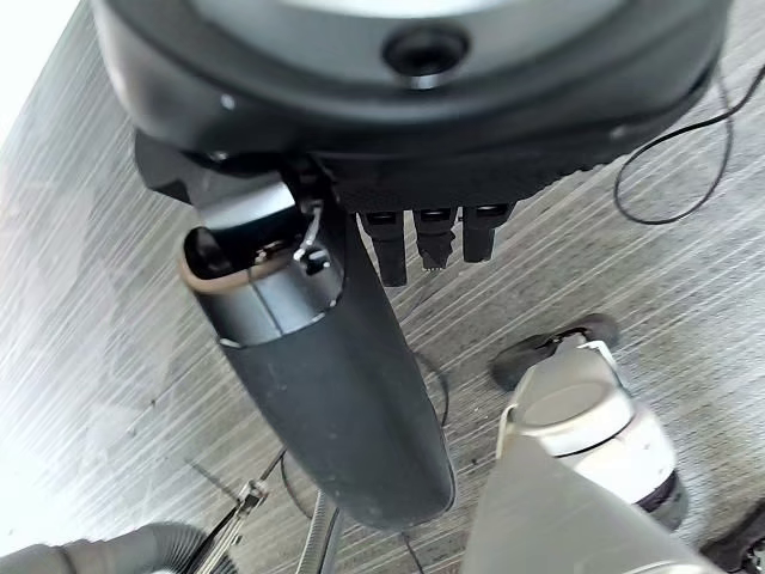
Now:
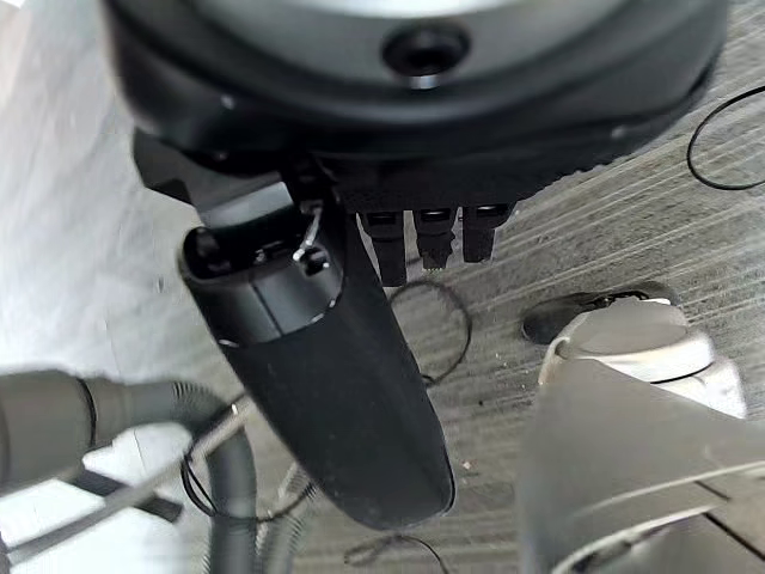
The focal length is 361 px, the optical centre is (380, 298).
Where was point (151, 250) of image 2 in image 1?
[139, 370]
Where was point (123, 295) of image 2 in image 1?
[118, 420]
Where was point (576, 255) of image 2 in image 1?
[521, 302]
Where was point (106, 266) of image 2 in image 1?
[99, 393]
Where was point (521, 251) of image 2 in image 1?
[473, 307]
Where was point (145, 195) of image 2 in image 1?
[127, 319]
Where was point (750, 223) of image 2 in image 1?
[663, 244]
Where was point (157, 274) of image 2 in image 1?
[147, 392]
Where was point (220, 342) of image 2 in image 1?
on the gripper
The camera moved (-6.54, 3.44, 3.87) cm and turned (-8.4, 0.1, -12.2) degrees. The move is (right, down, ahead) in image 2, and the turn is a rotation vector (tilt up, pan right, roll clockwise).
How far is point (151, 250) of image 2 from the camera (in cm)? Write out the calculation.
Match in image 1: (139, 370)
Lens distortion: small
With the camera's turn undone = (139, 370) rotated by (8.4, -0.1, 12.2) degrees = (136, 265)
Disparity in x = 136 - 151 = -15 px
Pixels from centre = 136 - 380 = -244 px
Depth = (focal length · move right - pixels from centre · move ahead) / disparity = (361 · (-6.54) - (-244) · 3.87) / (-15) = (-2360.94 - (-944.28)) / (-15) = -1416.66 / (-15) = 94.4 cm
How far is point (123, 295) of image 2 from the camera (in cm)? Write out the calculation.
Match in image 1: (118, 420)
Lens distortion: small
With the camera's turn undone = (118, 420) rotated by (8.4, -0.1, 12.2) degrees = (110, 308)
Disparity in x = 110 - 123 = -13 px
Pixels from centre = 110 - 380 = -270 px
Depth = (focal length · move right - pixels from centre · move ahead) / disparity = (361 · (-6.54) - (-270) · 3.87) / (-13) = (-2360.94 - (-1044.9)) / (-13) = -1316.04 / (-13) = 101.2 cm
